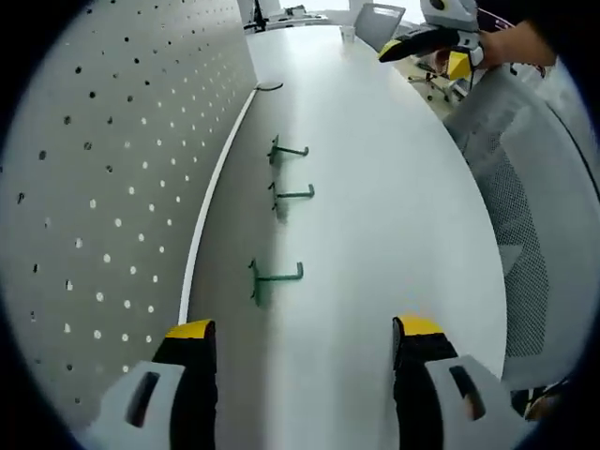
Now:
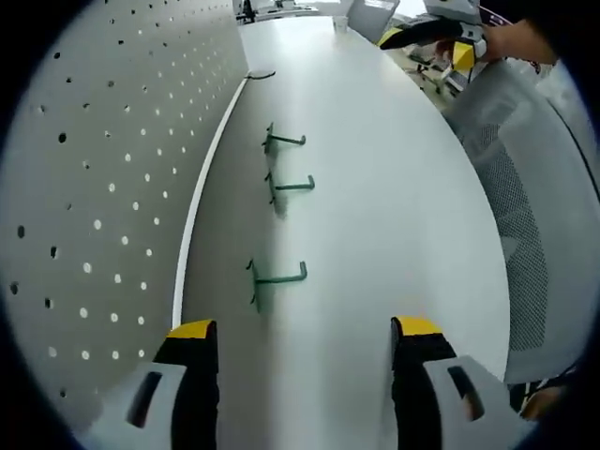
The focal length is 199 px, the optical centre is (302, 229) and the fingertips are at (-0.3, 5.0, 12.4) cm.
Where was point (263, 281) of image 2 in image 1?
[263, 279]
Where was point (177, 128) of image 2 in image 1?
[189, 140]
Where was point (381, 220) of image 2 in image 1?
[376, 226]
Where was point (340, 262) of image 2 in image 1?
[336, 263]
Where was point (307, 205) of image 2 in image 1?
[308, 211]
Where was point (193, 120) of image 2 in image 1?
[204, 132]
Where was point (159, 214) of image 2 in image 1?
[172, 216]
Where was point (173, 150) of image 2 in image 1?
[186, 160]
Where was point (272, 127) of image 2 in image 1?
[277, 138]
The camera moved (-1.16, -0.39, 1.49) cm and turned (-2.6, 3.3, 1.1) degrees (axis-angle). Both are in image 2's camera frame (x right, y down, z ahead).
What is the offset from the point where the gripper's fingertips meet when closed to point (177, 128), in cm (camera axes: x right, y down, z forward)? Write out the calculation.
Match in image 1: (189, 140)
Lens distortion: too large to triangulate
Depth by eye ≈ 14.0 cm
Right of the camera ≈ -11.6 cm
Down from the camera ≈ -9.3 cm
From the fingertips = (right, down, depth) − fingertips = (-11.6, -9.3, 14.0) − (-0.3, 5.0, 12.4) = (-11.3, -14.3, 1.6) cm
Between the fingers? no
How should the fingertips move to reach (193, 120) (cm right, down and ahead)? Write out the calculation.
Match in image 1: (204, 132)
Lens distortion: too large to triangulate
Depth by eye ≈ 16.4 cm
Right of the camera ≈ -11.6 cm
Down from the camera ≈ -11.6 cm
From the fingertips = (right, down, depth) − fingertips = (-11.6, -11.6, 16.4) − (-0.3, 5.0, 12.4) = (-11.3, -16.6, 4.0) cm
Between the fingers? no
